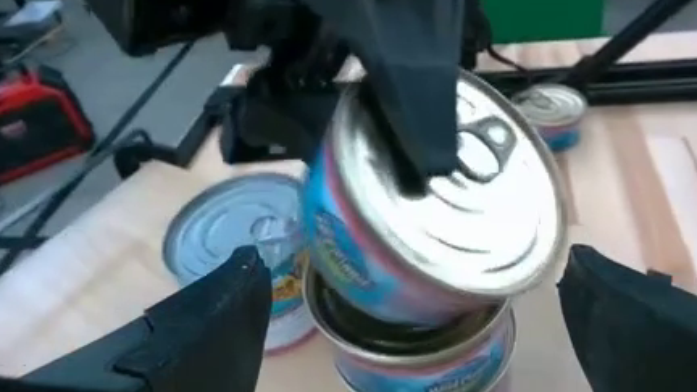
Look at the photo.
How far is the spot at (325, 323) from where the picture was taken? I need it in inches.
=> 8.1 in.
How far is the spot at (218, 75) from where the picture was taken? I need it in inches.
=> 118.0 in.
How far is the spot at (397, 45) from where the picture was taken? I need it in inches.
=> 6.2 in.
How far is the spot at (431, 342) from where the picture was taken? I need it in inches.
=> 7.4 in.
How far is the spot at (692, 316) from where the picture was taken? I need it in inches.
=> 2.8 in.
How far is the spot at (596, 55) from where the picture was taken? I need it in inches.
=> 24.6 in.
